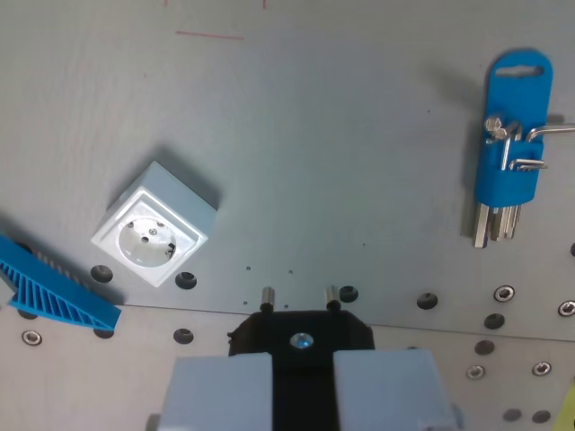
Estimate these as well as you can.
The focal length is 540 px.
[request] What's the z-distance of pixel x=254, y=72 from the camera in cm? Spell it out.
[reply] thirty-nine centimetres
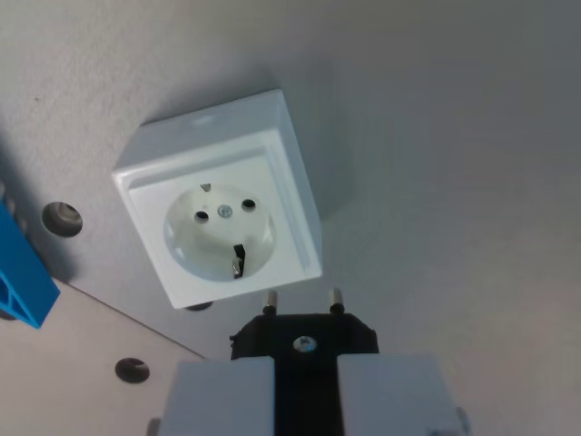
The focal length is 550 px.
[request] What's the z-distance of pixel x=121, y=143 from the camera in cm? Spell it out.
[reply] twenty-four centimetres
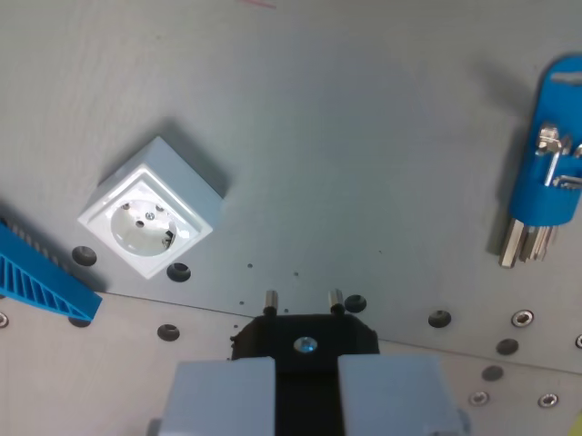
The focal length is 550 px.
[request] What's the z-distance of pixel x=38, y=230 from the camera in cm? Spell it out.
[reply] forty-one centimetres
